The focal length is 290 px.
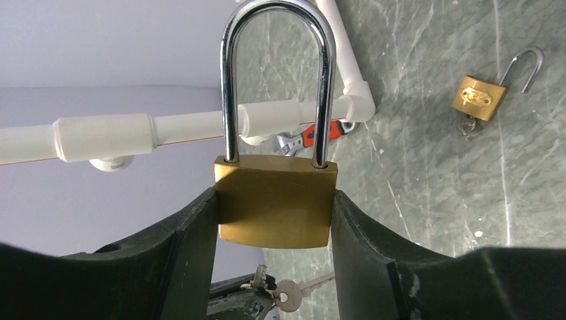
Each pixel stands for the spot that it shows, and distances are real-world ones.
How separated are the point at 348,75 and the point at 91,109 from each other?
71.1 cm

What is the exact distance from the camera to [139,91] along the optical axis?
2.733 ft

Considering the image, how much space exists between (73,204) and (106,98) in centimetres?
29.8

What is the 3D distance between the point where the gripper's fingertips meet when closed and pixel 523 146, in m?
0.226

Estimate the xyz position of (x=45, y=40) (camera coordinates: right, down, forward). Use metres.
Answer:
(-0.512, -0.250, 0.605)

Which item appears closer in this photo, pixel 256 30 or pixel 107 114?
pixel 256 30

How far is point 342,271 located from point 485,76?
0.250m

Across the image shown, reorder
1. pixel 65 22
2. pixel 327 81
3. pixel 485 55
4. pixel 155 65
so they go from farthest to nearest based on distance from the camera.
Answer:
pixel 155 65
pixel 65 22
pixel 485 55
pixel 327 81

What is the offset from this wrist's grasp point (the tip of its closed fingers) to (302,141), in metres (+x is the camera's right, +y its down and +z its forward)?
(0.032, -0.050, 0.371)

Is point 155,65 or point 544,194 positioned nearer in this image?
point 544,194

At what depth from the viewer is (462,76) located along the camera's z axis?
0.278 m

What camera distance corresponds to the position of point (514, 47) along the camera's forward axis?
0.783ft

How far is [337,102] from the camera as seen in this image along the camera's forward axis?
341 millimetres

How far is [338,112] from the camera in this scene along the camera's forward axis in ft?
1.111

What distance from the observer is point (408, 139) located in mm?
339

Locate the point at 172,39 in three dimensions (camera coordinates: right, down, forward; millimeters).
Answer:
(-281, -290, 701)

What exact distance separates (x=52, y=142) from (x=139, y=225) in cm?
56.8

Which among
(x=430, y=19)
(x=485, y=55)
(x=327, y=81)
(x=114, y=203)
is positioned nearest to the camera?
(x=327, y=81)

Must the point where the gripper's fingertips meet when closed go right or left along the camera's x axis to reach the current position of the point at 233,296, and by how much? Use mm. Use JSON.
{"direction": "left", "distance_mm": 27}

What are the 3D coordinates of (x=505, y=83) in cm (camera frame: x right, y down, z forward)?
(18.8, -6.5, 24.8)

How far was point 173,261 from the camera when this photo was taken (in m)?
0.080

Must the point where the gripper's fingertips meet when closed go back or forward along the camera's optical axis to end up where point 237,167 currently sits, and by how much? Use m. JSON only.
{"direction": "back", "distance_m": 0.019}

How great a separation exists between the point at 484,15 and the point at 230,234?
28.5 cm

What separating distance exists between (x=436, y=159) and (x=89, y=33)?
2.358 ft

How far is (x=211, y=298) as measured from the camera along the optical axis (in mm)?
175

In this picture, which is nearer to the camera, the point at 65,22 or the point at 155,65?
the point at 65,22

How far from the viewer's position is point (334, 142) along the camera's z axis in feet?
1.506
